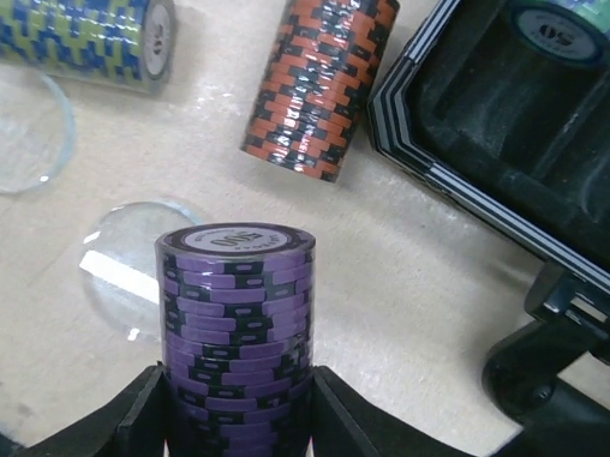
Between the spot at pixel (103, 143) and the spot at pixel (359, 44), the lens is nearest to the spot at pixel (359, 44).
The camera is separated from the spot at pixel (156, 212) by 23 cm.
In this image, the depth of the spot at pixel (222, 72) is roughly 22 cm.
